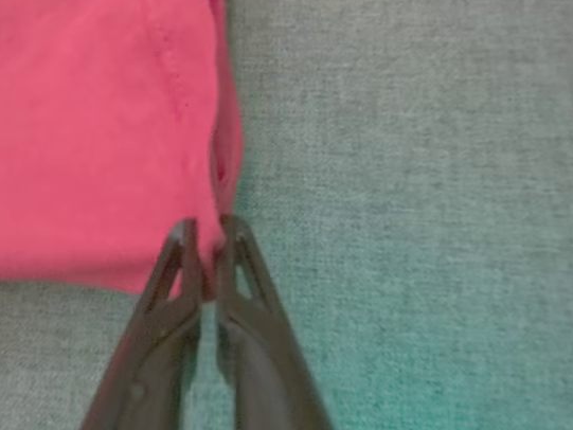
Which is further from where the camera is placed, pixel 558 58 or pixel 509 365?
pixel 558 58

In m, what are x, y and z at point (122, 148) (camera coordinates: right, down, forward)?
(-0.038, -0.015, 0.117)

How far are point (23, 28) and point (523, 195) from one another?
13.0 centimetres

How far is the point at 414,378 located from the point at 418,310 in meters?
0.014

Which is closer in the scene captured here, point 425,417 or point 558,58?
point 425,417

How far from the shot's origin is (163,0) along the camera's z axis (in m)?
0.121

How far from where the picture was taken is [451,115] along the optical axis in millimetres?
128

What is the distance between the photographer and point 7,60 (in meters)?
0.127

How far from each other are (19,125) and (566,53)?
5.29 inches

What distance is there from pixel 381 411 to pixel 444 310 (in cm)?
2.4

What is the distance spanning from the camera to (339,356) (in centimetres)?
11.3

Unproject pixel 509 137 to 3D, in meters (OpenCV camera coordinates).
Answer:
(0.050, -0.018, 0.127)

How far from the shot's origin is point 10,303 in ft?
0.380

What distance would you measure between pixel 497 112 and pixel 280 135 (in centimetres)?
5.0

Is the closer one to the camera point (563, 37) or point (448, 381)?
point (448, 381)

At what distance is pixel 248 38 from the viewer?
134 mm

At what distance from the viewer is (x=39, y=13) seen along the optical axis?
13.0cm

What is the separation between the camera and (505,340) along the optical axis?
11.4 cm

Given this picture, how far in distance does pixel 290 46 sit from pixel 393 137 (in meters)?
0.035

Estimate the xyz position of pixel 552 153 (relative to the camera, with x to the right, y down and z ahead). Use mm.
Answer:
(59, -14, 126)

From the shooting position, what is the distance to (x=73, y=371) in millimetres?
112
